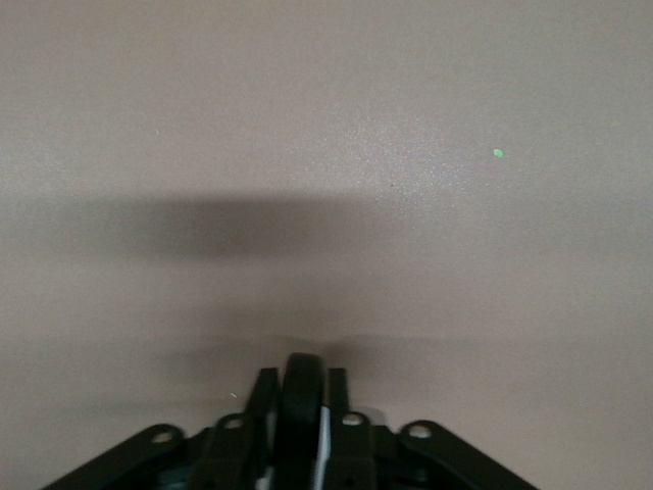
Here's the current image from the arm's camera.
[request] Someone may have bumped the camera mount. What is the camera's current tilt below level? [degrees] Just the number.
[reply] 83
